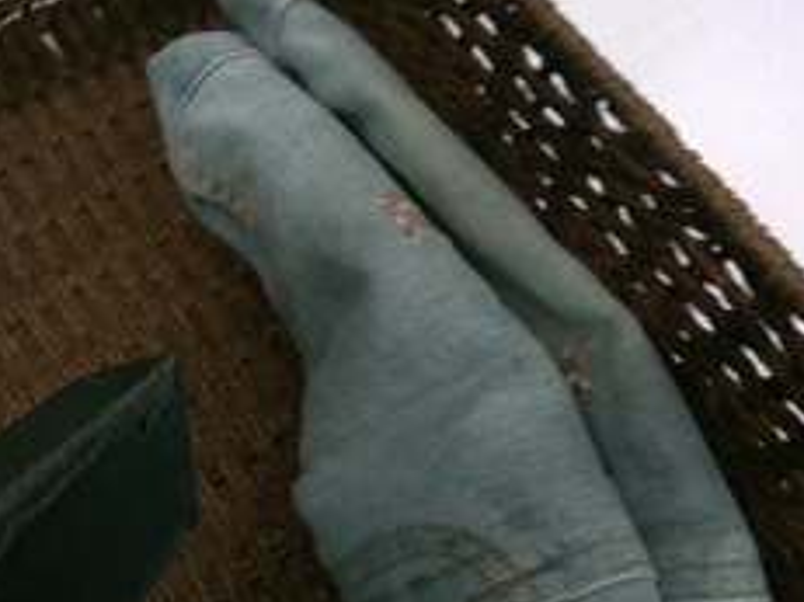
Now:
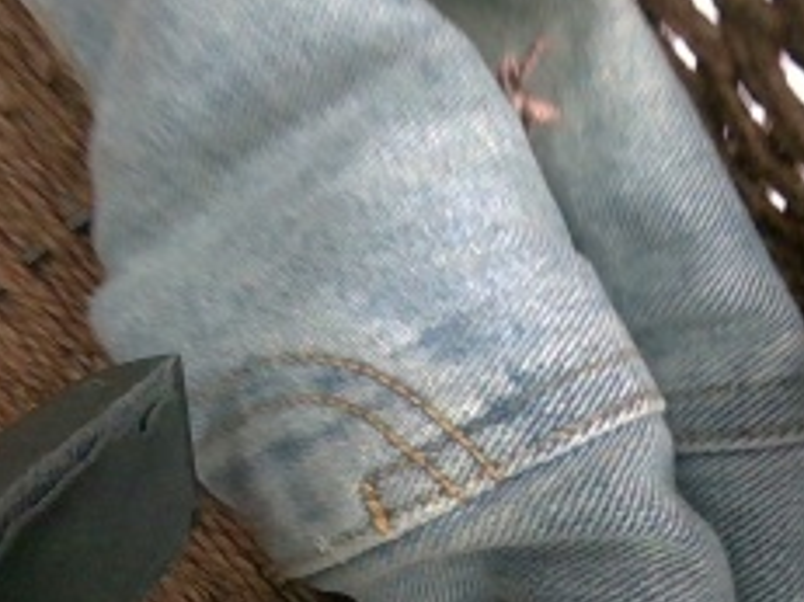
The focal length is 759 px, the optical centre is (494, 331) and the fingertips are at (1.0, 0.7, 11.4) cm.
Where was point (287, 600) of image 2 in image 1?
out of view
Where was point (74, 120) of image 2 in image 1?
[283, 367]
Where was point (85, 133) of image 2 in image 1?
[299, 381]
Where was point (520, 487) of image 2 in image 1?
out of view
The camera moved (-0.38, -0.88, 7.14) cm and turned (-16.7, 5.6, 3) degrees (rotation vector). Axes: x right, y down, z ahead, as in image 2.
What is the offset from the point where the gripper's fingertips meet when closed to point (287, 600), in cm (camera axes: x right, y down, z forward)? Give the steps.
Match in image 1: out of view, so can't triangulate
Estimated depth ≈ 15.9 cm
Right of the camera = (x - centre x) · depth / focal length = (287 - 494) · 15.9 / 759 = -4.3 cm
Down from the camera = (y - centre y) · depth / focal length = (600 - 331) · 15.9 / 759 = 5.6 cm
From the fingertips = (right, down, depth) - fingertips = (-4.3, 5.6, 15.9) - (1.0, 0.7, 11.4) = (-5.3, 4.9, 4.5) cm
Is that point where the fingertips would close? no
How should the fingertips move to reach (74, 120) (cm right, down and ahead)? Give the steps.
Match in image 1: (283, 367)
Lens distortion: small
Without the rotation = (283, 367) rotated by (16.7, -5.6, -3) degrees = (189, 153)
Disparity in x = 189 - 74 = 115 px
Pixels from centre = 189 - 494 = -305 px
Depth = (focal length · move right - pixels from centre · move ahead) / disparity = (759 · (-0.38) - (-305) · 7.14) / 115 = (-288.42 - (-2177.7)) / 115 = 1889.28 / 115 = 16.4 cm
Right of the camera = (x - centre x) · depth / focal length = (74 - 494) · 16.4 / 759 = -9.1 cm
Down from the camera = (y - centre y) · depth / focal length = (120 - 331) · 16.4 / 759 = -4.6 cm
From the fingertips = (right, down, depth) - fingertips = (-9.1, -4.6, 16.4) - (1.0, 0.7, 11.4) = (-10.1, -5.3, 5.0) cm
Is that point where the fingertips would close? no
